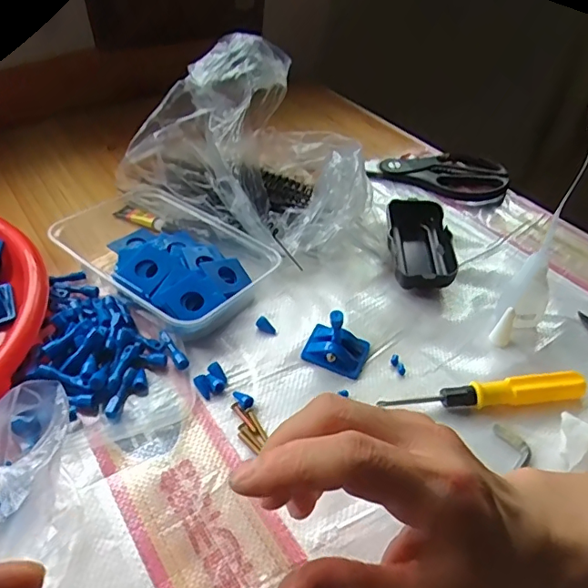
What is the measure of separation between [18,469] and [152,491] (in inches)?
3.36

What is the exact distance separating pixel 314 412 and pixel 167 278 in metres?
0.238

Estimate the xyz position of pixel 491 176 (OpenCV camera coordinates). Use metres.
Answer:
(0.224, -0.134, 0.596)

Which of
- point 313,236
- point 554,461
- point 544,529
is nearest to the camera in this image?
point 544,529

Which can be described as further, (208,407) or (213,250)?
(213,250)

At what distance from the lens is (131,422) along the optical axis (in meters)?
0.349

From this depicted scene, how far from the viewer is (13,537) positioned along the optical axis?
270 millimetres

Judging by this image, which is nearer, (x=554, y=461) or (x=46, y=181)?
(x=554, y=461)

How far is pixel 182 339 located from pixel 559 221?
1.291ft

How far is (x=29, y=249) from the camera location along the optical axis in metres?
0.429

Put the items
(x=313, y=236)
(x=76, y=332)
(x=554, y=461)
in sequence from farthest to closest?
(x=313, y=236) → (x=76, y=332) → (x=554, y=461)

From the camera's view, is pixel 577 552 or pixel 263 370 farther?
pixel 263 370

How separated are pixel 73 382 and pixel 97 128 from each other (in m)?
0.448

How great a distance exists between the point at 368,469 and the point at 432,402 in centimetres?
19.1

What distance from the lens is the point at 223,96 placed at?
465mm

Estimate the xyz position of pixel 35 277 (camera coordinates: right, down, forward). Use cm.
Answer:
(-20.0, -1.3, 40.6)

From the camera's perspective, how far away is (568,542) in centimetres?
22.7

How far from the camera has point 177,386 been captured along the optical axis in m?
0.370

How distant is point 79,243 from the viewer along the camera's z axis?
1.626 feet

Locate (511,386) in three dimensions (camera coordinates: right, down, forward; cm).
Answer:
(14.9, 6.3, 36.1)

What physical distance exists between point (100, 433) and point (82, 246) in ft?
0.714

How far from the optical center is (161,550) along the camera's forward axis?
11.34 inches

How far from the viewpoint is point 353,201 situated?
18.26 inches
